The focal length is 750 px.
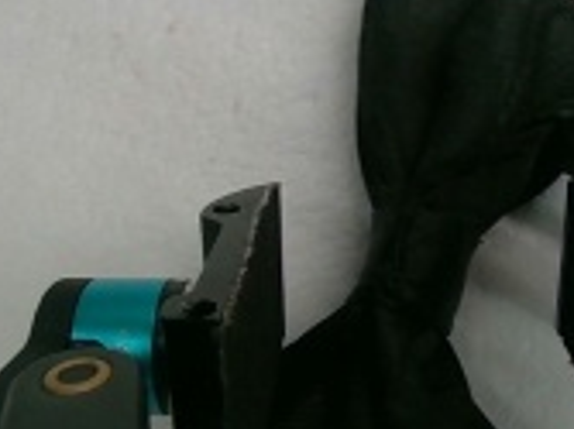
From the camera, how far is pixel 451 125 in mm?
99

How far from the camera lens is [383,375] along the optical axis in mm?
91

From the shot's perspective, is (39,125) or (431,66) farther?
(39,125)

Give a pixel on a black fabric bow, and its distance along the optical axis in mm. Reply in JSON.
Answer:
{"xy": [479, 63], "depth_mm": 100}

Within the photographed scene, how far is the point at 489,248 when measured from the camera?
105 millimetres

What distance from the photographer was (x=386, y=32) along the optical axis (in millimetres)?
106

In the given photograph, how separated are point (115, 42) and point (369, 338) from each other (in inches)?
2.94

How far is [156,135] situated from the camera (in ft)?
0.429

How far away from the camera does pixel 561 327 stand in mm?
113

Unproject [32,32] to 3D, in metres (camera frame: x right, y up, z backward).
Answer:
(-0.045, 0.033, -0.138)

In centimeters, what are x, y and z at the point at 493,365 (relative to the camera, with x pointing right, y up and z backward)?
(3.2, -2.4, -11.5)

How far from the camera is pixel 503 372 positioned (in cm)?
11.4

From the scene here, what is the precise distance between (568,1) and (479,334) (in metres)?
0.056

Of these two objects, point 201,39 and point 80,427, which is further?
point 201,39

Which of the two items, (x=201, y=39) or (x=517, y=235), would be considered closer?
(x=517, y=235)

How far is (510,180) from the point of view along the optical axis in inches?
3.89

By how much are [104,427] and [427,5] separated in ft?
0.242
